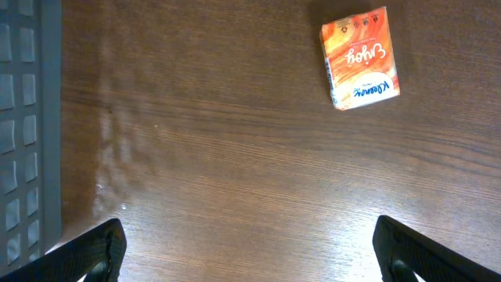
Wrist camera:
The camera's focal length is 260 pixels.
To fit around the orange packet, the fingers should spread 5 cm.
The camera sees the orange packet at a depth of 21 cm.
